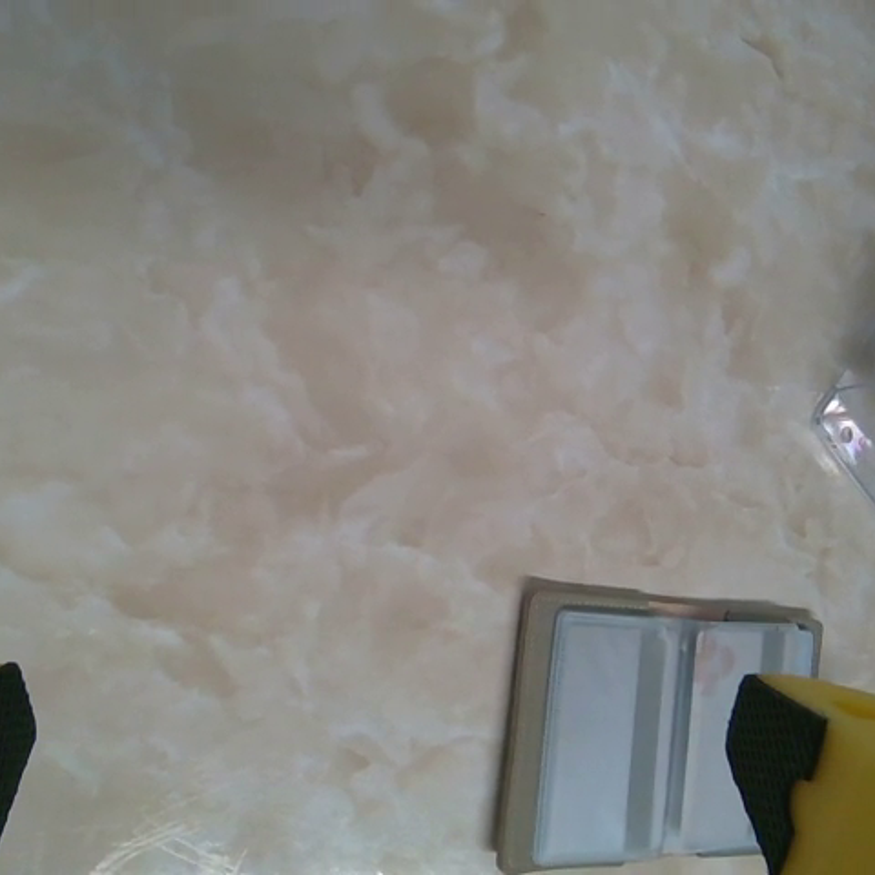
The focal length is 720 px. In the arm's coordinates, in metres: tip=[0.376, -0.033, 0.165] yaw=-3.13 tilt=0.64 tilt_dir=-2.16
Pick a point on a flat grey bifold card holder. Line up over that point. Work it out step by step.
Flat grey bifold card holder: pixel (649, 748)
Where the gripper would land: (200, 575)
Error right in the picture ≈ 0.175 m
Error up in the picture ≈ -0.075 m
Picture right, in the arm's axes = (cos(yaw), sin(yaw)) = (cos(-3.13), sin(-3.13)) = (-1.000, -0.012)
Picture up, in the arm's axes = (-sin(yaw), cos(yaw)) = (0.012, -1.000)
Move = error right × picture right + error up × picture up = 0.175 × (-1.000, -0.012) + (-0.075) × (0.012, -1.000) = (-0.176, 0.073) m
Target = tip + move = (0.376, -0.033) + (-0.176, 0.073) = (0.200, 0.040) m
Length of the move = √((-0.176)² + 0.073²) = 0.191 m
Lined up before moving (within 0.02 m)? 0.191 ≥ 0.02, so no
